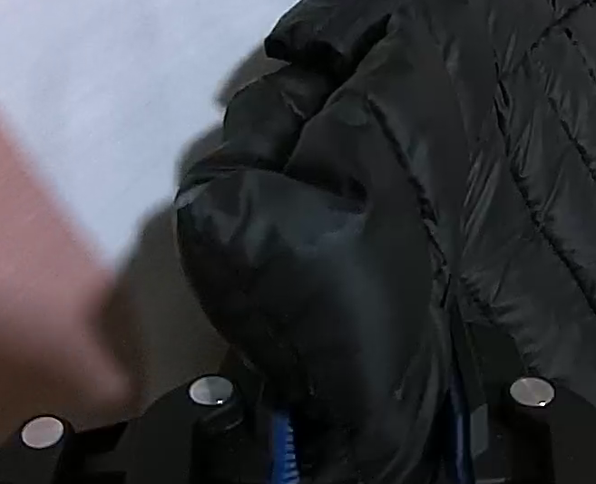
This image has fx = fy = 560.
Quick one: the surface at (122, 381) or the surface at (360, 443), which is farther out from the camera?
surface at (122, 381)

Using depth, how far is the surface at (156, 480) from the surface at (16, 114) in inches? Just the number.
3.3

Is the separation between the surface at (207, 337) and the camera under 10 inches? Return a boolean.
true

